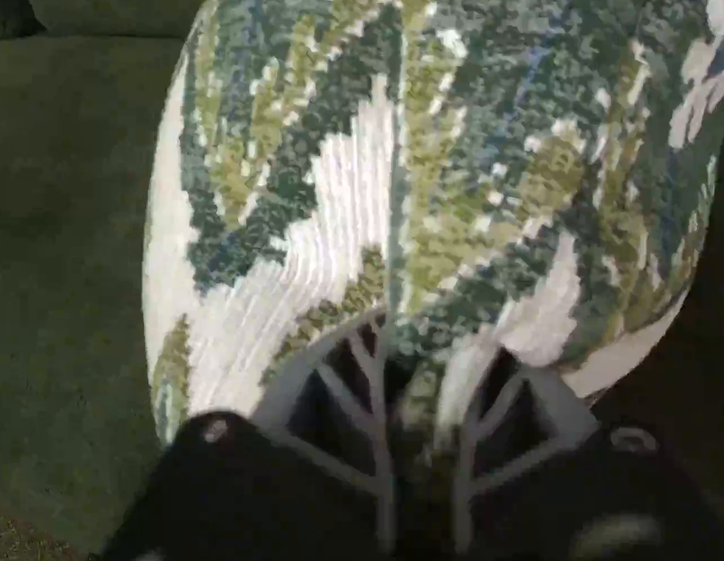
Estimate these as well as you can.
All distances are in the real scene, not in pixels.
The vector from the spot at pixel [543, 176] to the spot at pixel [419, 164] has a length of 23 mm.
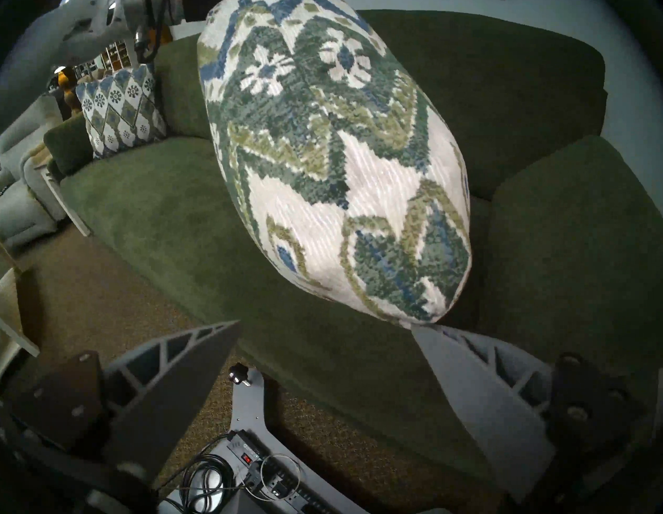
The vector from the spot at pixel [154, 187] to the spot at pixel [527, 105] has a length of 1061 mm.
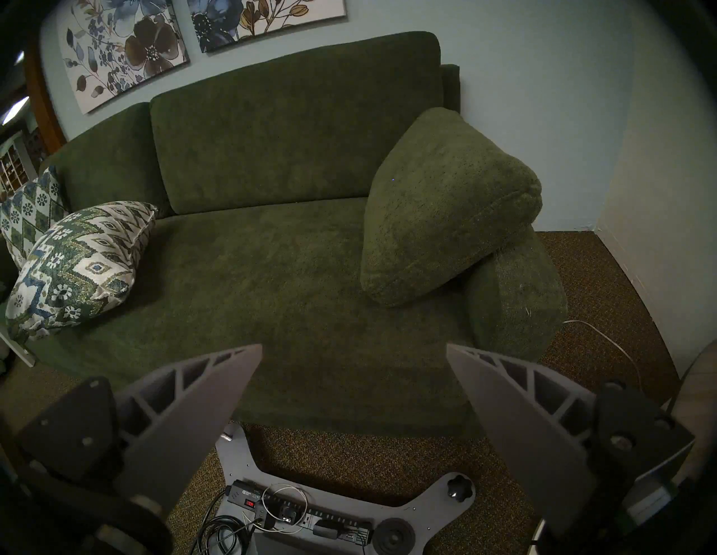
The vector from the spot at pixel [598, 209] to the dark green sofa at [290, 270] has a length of 1583 mm.
